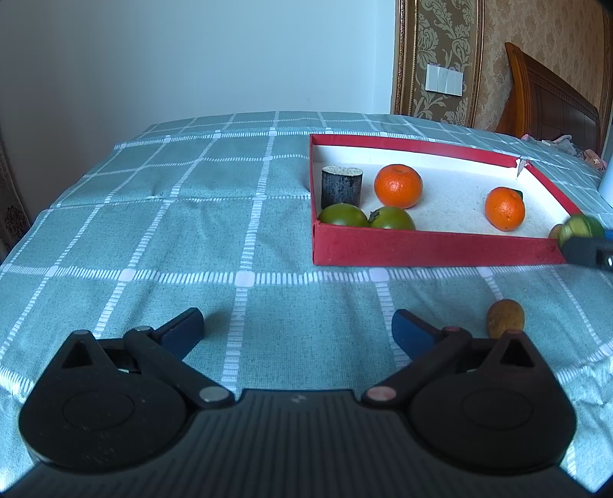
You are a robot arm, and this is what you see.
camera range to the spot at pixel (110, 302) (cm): 16.1
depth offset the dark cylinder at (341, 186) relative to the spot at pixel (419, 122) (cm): -32.3
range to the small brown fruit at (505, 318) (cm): 12.9
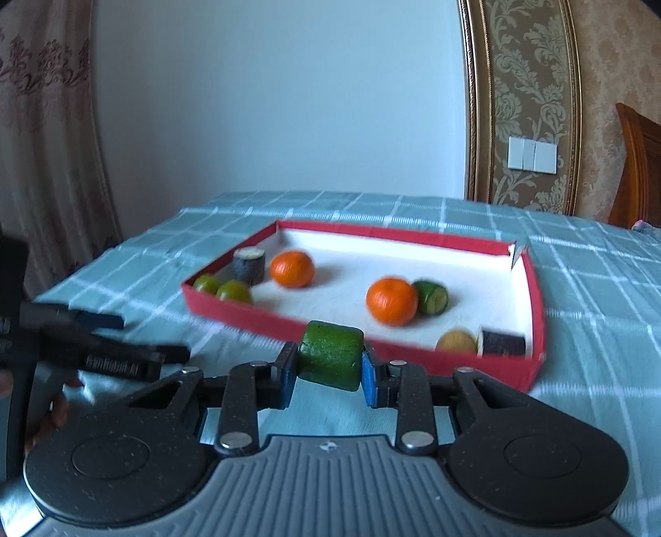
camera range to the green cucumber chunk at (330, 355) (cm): 12.8
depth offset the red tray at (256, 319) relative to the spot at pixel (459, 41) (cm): -34.7
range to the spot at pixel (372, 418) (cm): 18.2
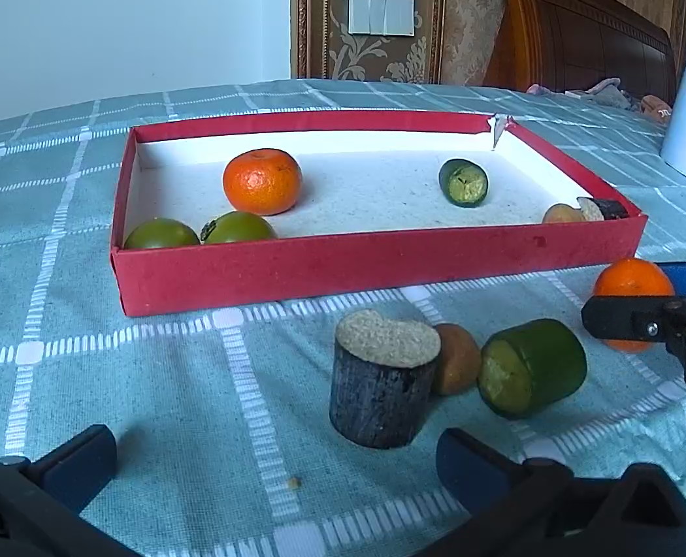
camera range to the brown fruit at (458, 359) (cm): 17.1
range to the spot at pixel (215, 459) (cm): 14.7
